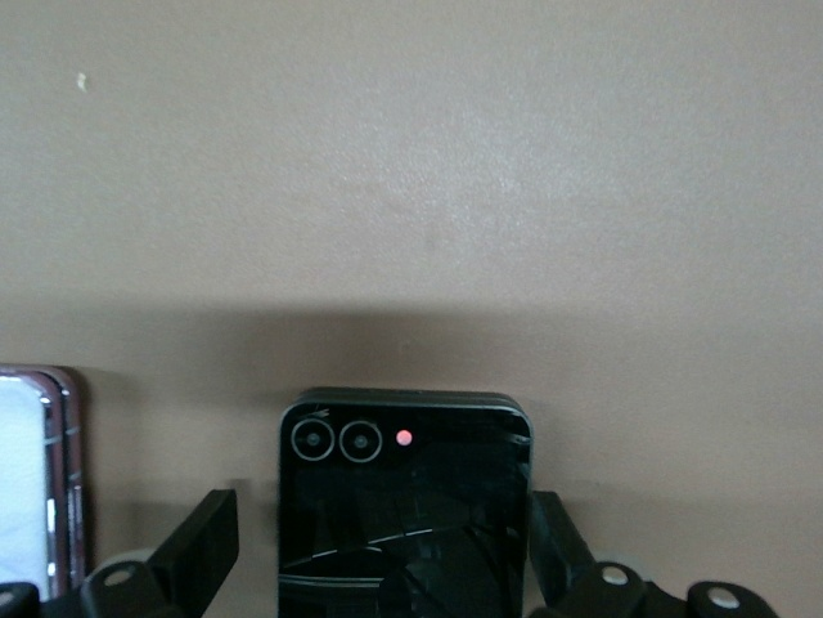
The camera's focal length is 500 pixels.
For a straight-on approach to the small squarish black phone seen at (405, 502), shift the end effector 8 millimetres to the right and 12 millimetres up.
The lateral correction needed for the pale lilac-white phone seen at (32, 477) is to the left.
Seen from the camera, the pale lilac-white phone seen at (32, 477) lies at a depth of 134 millimetres.
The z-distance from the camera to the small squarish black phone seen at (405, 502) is 139 millimetres.
